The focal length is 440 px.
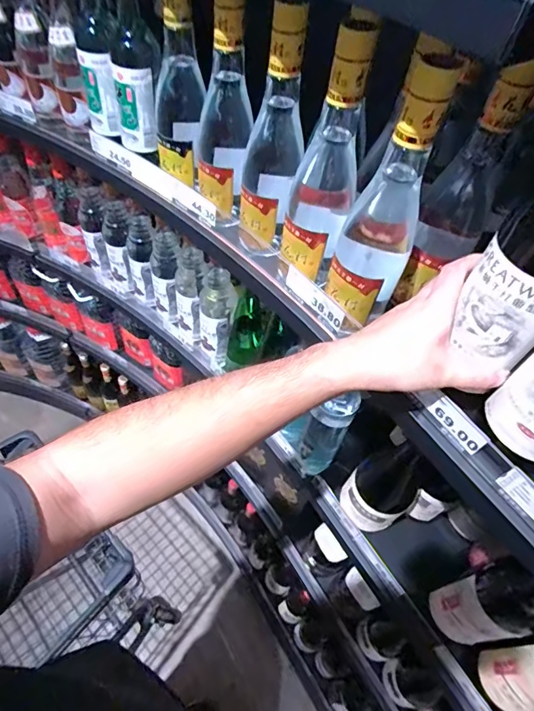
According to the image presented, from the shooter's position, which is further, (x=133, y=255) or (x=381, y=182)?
(x=133, y=255)

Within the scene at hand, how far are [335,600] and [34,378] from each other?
4.192 feet

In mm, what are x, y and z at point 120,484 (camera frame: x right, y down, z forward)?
(-111, 97, 327)

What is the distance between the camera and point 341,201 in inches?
18.70

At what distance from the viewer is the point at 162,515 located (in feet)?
5.015

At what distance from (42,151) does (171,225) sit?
0.329 meters

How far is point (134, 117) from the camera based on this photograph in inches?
22.93

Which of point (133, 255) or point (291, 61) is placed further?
point (133, 255)

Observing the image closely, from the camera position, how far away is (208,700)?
1277 mm

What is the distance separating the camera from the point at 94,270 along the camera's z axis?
97.1 cm

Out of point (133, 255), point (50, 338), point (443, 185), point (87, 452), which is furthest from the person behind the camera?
point (50, 338)

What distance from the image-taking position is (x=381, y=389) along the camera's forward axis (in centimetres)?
36.0

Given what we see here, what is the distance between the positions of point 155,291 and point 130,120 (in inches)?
13.51

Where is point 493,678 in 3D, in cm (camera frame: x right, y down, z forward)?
(26.5, 37.9, 55.0)

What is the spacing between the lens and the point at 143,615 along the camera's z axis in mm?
1258

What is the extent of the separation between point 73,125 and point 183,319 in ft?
1.249

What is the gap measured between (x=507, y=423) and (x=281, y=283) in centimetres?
28.6

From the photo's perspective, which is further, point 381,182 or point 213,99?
point 213,99

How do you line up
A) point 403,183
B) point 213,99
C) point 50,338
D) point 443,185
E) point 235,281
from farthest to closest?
point 50,338, point 235,281, point 213,99, point 443,185, point 403,183

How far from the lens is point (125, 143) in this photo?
2.057ft

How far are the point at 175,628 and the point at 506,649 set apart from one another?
1.120 metres

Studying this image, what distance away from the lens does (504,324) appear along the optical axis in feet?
1.126

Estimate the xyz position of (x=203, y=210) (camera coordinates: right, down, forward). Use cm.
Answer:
(-8.7, -19.7, 57.6)
